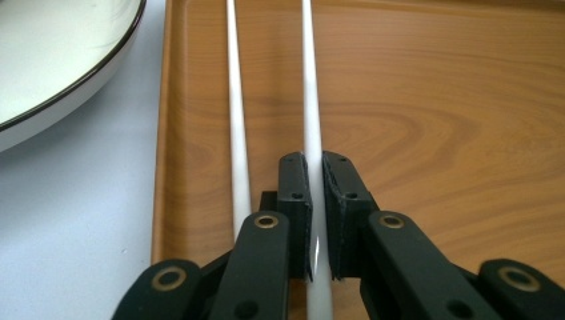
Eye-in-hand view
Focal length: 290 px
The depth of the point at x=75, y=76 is 5 inches.
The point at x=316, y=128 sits 5 inches from the camera.
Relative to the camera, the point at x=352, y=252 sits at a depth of 3 inches.
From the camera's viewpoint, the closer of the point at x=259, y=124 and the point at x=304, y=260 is the point at x=304, y=260.
